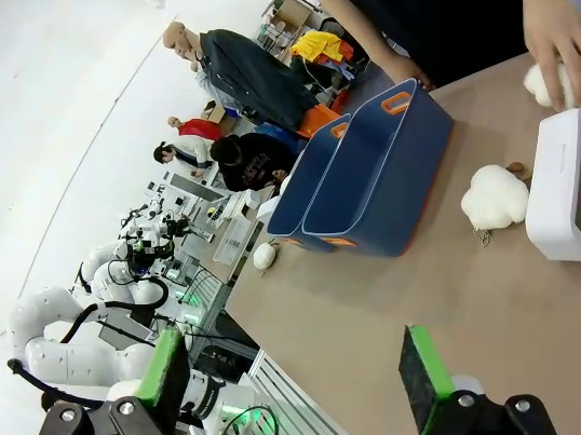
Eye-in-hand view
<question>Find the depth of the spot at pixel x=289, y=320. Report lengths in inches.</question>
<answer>30.4 inches from the camera.</answer>
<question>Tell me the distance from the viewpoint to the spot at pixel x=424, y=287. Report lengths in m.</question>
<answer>Estimated at 0.480 meters.</answer>
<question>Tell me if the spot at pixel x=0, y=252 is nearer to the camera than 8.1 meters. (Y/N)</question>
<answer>Y.</answer>
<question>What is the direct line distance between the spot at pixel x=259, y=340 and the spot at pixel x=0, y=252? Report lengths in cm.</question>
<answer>Around 454.0 centimeters.</answer>
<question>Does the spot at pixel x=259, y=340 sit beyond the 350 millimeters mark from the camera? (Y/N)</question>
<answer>Y.</answer>
